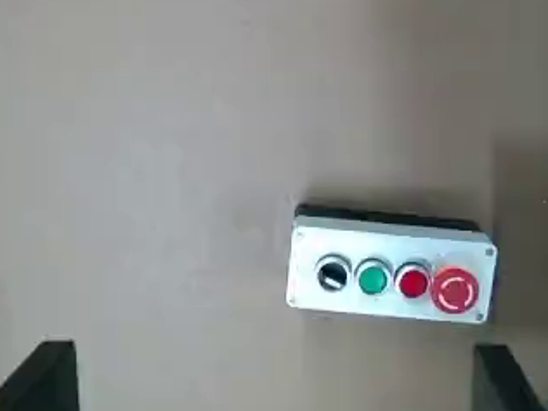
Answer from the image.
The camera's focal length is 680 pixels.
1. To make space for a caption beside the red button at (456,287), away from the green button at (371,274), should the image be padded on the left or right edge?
Right
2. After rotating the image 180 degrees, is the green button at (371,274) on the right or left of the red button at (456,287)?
Right
